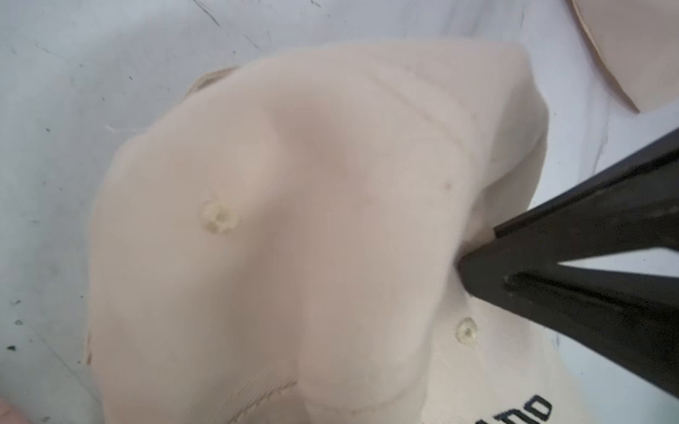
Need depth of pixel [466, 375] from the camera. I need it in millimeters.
151
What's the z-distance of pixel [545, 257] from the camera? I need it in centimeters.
11.6
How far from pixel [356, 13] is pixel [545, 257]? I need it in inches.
4.8
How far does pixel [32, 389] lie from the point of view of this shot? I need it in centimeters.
9.0
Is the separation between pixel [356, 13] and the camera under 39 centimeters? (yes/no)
yes
